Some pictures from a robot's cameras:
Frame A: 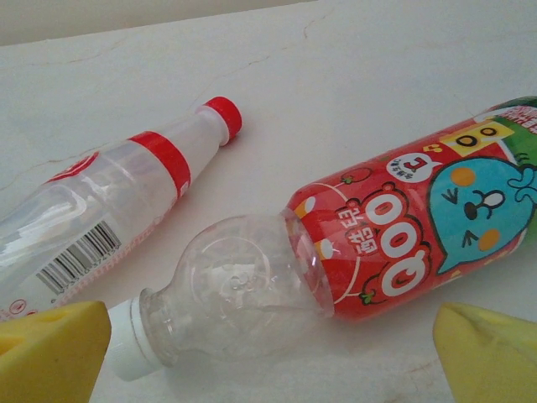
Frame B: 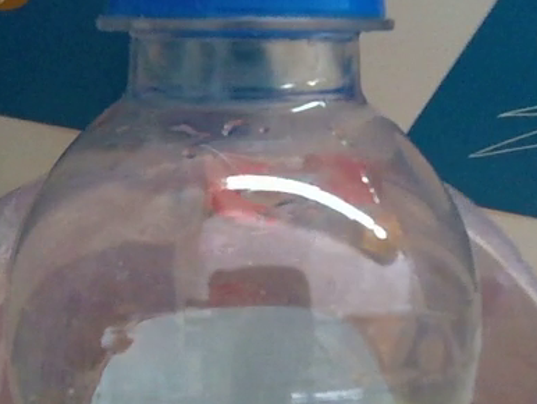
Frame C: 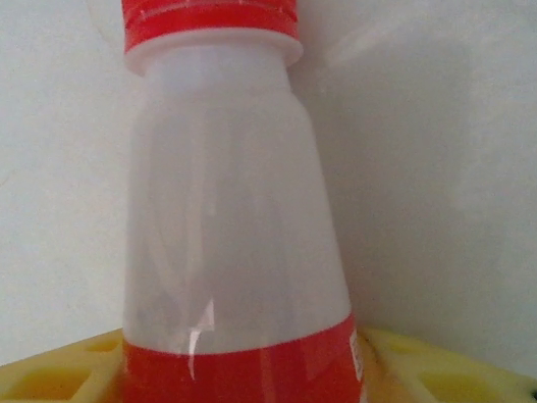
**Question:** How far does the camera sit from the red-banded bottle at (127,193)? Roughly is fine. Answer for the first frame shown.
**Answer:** 16 cm.

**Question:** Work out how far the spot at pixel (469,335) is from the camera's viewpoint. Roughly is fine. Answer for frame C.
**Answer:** 9 cm.

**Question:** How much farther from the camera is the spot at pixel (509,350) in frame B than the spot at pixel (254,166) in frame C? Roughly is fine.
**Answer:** 18 cm.

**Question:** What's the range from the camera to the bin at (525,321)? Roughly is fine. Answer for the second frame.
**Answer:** 24 cm.

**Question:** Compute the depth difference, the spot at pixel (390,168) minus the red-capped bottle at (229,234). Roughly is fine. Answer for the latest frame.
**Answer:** 2 cm.

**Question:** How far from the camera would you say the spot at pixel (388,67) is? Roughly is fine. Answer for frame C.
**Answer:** 8 cm.

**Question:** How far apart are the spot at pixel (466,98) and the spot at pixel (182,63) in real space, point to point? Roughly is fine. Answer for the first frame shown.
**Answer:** 25 cm.

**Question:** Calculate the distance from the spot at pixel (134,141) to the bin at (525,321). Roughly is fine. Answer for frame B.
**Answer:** 22 cm.

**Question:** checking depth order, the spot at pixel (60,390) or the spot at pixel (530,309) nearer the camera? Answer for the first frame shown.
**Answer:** The spot at pixel (60,390).

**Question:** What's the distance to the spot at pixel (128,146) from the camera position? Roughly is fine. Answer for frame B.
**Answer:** 7 cm.

